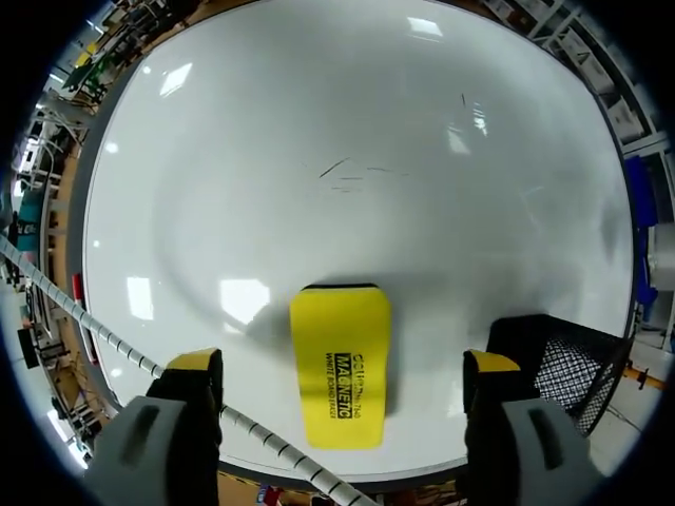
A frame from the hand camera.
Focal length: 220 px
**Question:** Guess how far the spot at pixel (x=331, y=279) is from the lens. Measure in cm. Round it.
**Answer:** Somewhere near 13 centimetres.

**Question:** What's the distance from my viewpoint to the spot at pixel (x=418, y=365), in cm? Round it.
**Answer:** It's 13 centimetres away.

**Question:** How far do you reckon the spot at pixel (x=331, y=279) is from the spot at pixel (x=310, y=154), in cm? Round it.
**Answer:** I get 8 centimetres.

